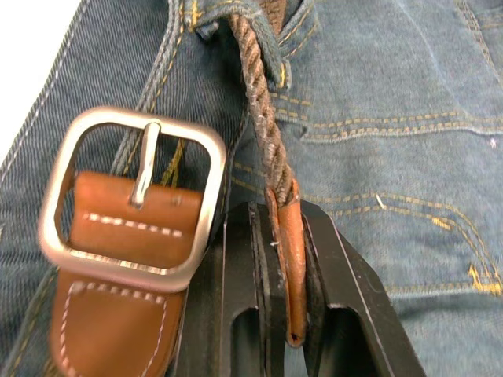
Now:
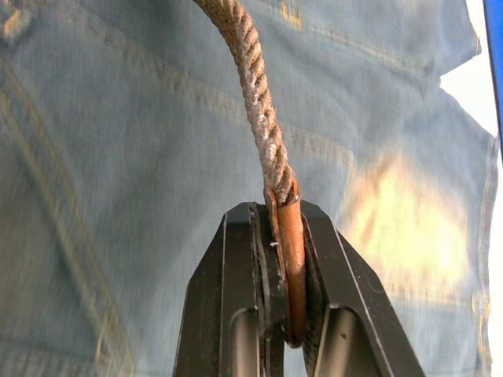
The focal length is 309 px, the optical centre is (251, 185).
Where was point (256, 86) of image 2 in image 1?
moved
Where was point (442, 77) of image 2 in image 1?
out of view
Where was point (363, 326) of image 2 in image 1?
on the gripper
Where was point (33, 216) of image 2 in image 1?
out of view
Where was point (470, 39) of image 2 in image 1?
out of view
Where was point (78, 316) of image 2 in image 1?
out of view
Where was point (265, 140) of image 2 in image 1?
moved
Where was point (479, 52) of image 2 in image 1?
out of view
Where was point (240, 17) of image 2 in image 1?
moved
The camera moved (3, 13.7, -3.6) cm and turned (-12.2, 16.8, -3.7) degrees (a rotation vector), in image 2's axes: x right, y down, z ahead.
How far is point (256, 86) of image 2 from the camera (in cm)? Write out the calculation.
Match in image 1: it moved, so can't triangulate
Estimated depth ≈ 8.0 cm
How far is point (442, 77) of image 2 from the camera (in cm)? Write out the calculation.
Match in image 1: out of view, so can't triangulate
Estimated depth ≈ 31.7 cm
